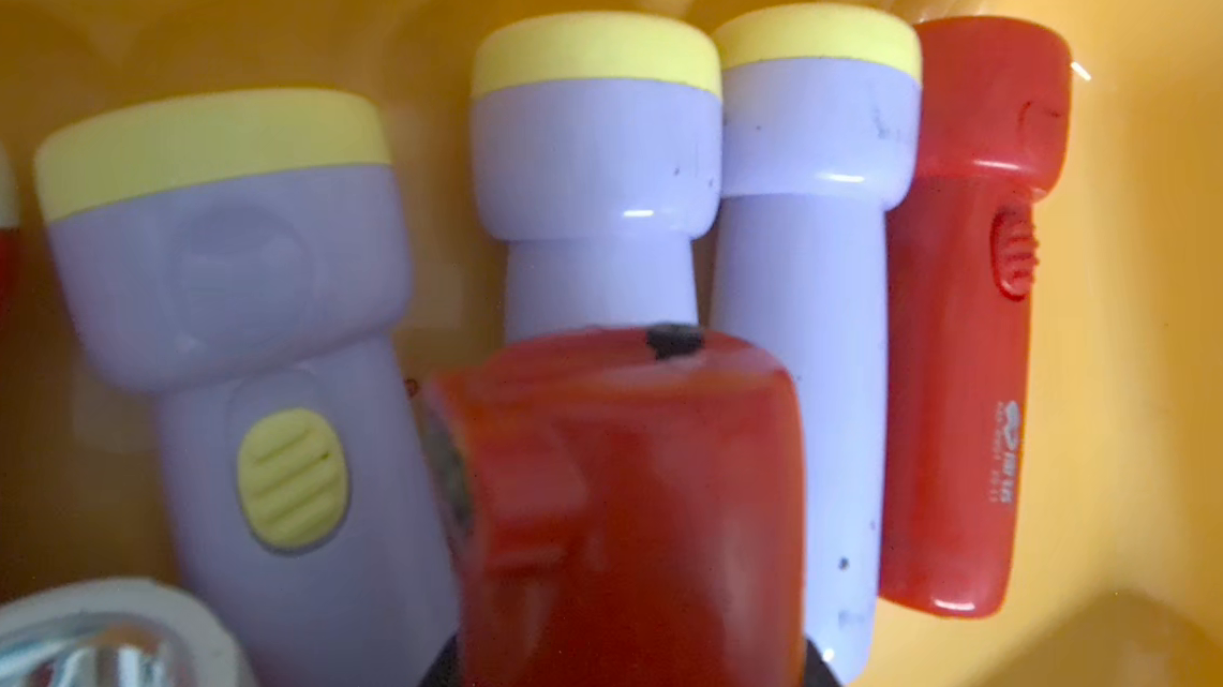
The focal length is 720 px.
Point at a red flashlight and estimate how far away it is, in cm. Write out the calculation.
Position in the image: (996, 66)
Opposite edges: (920, 609), (999, 17)
Size in the image = sqrt((999 - 920)^2 + (609 - 17)^2) = 597 px
True size: about 11.5 cm
Depth = focal length * true size / size in the image = 720 * 11.5 / 597 = 13.9 cm
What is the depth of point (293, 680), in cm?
9.0
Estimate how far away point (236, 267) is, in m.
0.087
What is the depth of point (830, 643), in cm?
12.3
